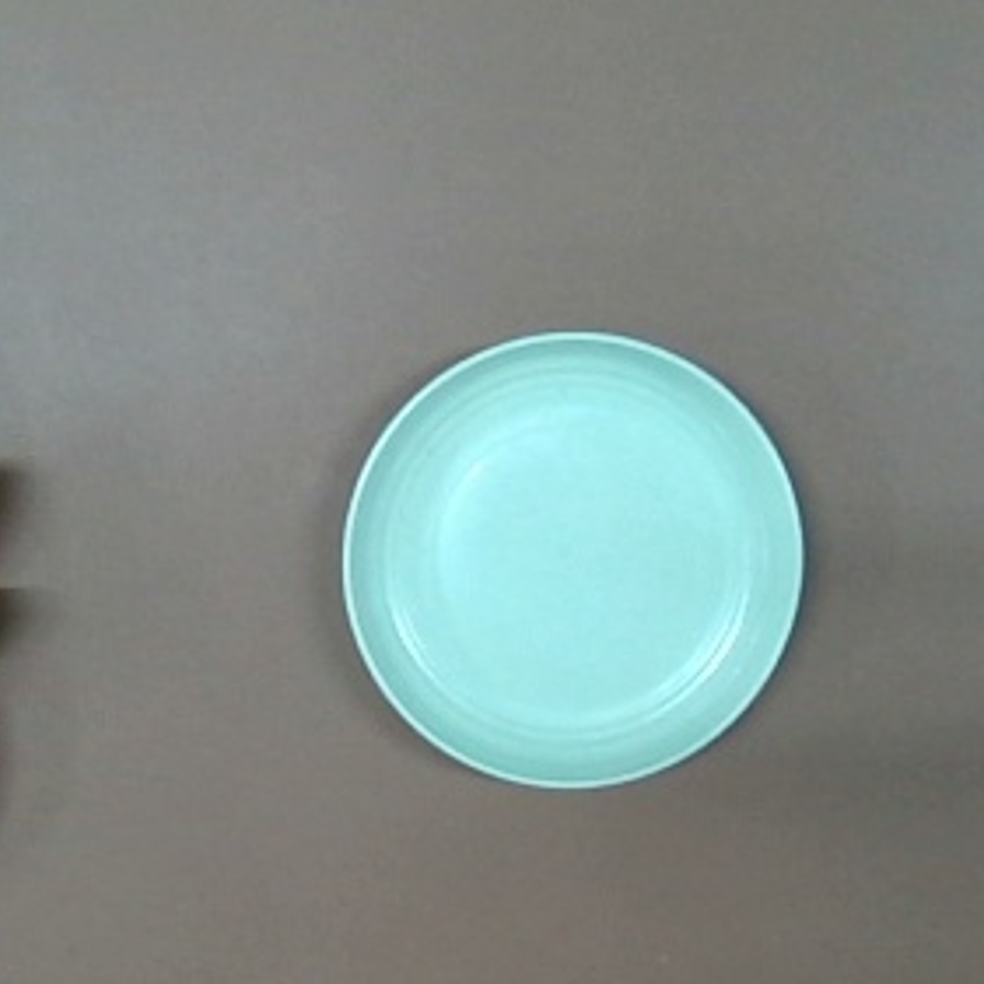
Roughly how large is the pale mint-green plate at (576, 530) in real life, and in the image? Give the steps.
Actual span ≈ 19.8 cm
Opposite edges: (344, 560), (800, 560)
Span in the image = 800 − 344 = 456 px
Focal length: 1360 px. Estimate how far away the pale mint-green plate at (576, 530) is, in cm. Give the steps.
Distance from the camera = focal length × actual span / span in the image = 1360 × 19.8 / 456 = 59.1 cm
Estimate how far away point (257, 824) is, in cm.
64.9
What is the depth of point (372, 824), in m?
0.645
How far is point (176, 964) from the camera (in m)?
0.666
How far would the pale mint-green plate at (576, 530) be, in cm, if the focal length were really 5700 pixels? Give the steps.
Distance from the camera = focal length × actual span / span in the image = 5700 × 19.8 / 456 = 247.5 cm
